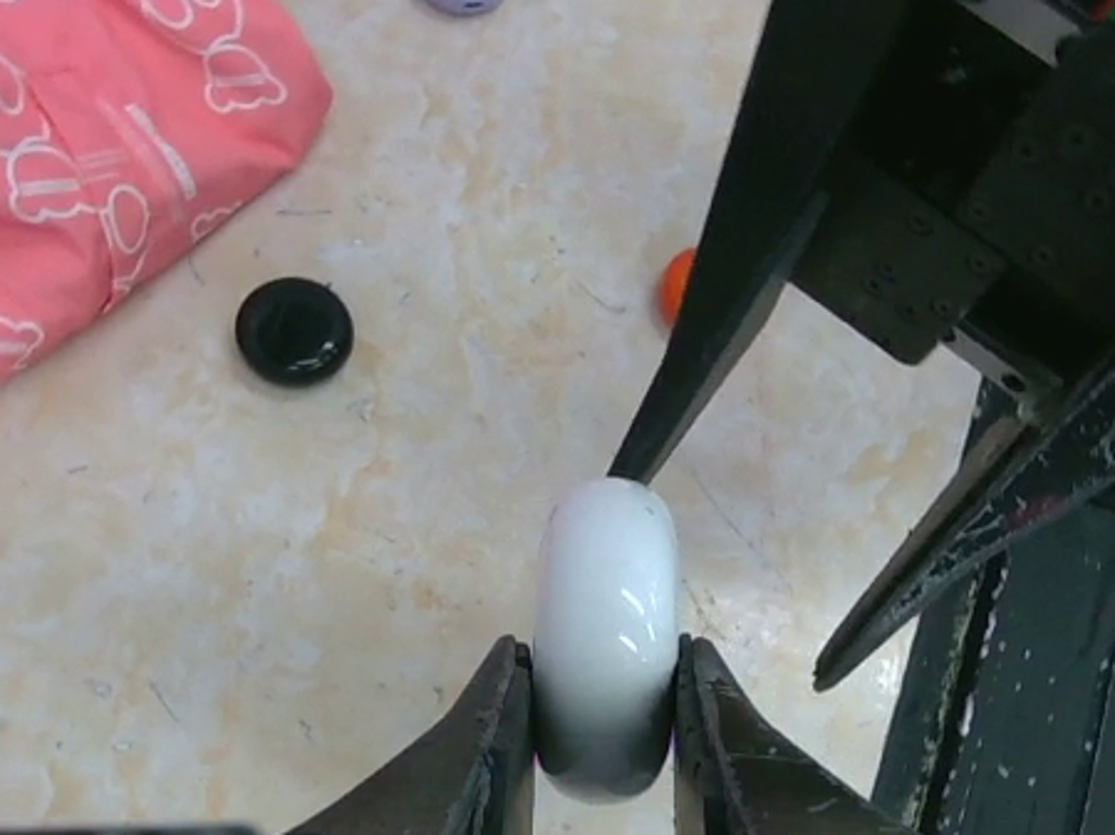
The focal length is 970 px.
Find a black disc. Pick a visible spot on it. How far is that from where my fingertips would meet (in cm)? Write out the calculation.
Where the fingertips would meet: pixel (610, 666), depth ≈ 14.9 cm
Black disc: pixel (291, 323), depth ≈ 40.8 cm
Forward = object depth - fingertip depth = 40.8 - 14.9 = 25.9 cm
Right of the fingertips ≈ -13.3 cm
Down from the fingertips ≈ -11.1 cm
Distance = √(forward² + right² + down²) = √(25.9² + (-13.3)² + (-11.1)²) = 31.2 cm
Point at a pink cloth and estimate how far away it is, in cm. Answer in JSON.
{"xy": [33, 120], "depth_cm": 35.3}
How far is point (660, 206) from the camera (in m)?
0.48
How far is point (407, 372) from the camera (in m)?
0.43
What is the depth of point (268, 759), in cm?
37.7
